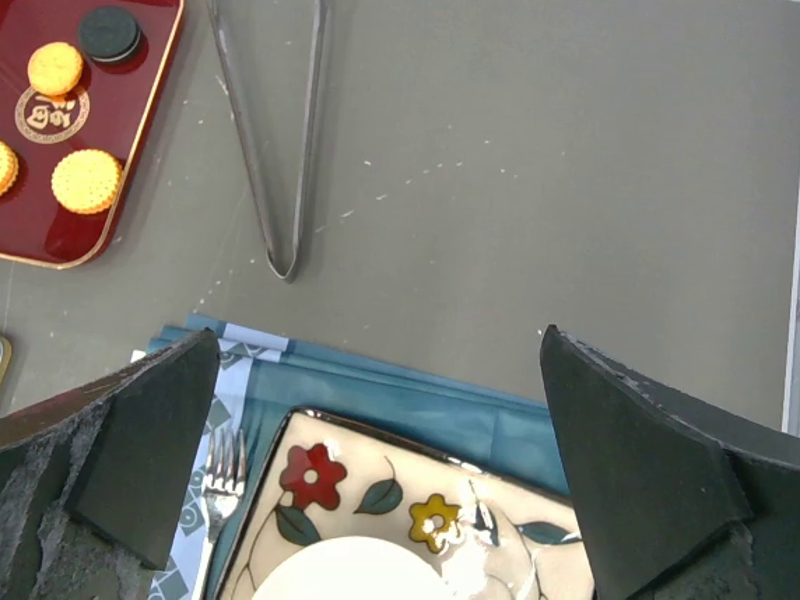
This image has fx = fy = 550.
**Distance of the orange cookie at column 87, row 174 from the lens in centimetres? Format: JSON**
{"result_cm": 38.5}

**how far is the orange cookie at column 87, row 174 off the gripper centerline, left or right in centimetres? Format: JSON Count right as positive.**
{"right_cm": -21.2}

